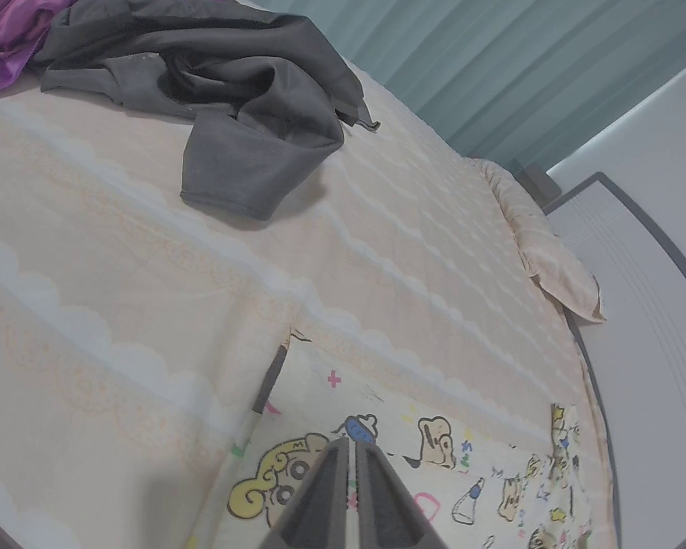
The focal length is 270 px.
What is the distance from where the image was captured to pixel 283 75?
0.516ft

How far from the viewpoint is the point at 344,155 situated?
298mm

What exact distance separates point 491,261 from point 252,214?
417 millimetres

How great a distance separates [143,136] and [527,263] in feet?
2.304

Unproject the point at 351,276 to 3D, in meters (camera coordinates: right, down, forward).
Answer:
(0.006, 0.001, 0.190)

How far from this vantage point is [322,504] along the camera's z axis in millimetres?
54

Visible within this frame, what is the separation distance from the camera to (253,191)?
146 mm

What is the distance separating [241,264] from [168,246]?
4.0 cm

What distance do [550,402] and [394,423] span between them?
0.344 m

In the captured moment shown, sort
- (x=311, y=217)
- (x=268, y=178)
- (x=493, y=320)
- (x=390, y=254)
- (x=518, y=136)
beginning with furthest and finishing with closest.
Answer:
(x=518, y=136), (x=493, y=320), (x=390, y=254), (x=311, y=217), (x=268, y=178)

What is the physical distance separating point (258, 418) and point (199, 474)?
3.4 cm

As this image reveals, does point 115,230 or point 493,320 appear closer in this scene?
point 115,230

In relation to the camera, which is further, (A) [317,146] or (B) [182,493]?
(A) [317,146]

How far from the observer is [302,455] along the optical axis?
0.102m

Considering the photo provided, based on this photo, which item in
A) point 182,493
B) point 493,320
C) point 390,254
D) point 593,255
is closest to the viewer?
point 182,493

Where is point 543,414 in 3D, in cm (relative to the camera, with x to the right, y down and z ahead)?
(26.9, 18.1, 27.2)

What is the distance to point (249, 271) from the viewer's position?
14.2 cm

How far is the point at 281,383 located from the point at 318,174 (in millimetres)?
184

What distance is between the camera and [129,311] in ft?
0.318

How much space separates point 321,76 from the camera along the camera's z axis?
19.1 cm

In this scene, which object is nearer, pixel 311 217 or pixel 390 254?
pixel 311 217

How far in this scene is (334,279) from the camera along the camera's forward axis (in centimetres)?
17.8

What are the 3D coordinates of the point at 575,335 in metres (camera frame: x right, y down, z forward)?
(0.742, 0.175, 0.664)
